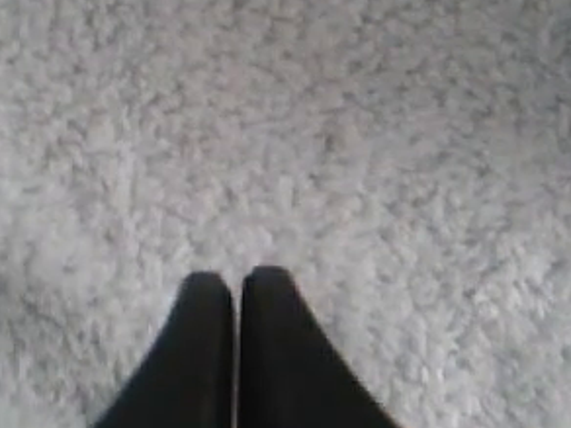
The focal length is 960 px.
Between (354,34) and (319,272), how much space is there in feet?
0.12

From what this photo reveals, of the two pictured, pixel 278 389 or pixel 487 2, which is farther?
pixel 487 2

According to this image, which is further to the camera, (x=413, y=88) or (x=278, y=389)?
(x=413, y=88)

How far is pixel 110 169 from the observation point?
14.4 centimetres

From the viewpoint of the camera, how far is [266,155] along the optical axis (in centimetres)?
14.6

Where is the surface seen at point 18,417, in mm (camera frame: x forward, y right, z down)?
(152, -41, 31)

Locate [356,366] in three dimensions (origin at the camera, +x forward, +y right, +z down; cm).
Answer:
(15.6, 1.1, 2.3)

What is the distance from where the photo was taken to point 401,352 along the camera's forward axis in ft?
0.51

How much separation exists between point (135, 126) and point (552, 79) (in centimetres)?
6.3

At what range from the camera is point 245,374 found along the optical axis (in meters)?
0.10

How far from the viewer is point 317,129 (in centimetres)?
14.5

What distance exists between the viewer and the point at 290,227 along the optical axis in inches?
5.86

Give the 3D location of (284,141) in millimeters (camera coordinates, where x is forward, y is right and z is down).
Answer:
(145, 0, -11)

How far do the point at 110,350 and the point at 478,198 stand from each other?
0.06m

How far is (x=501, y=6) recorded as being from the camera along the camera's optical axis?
0.470 ft

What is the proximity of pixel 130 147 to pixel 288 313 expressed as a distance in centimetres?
4.9

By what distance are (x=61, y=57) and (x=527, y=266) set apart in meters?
0.08

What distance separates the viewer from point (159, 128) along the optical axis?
0.469 feet

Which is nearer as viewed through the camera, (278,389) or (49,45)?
(278,389)

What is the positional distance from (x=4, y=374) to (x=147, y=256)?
2.8 cm

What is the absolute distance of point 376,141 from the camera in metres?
0.15
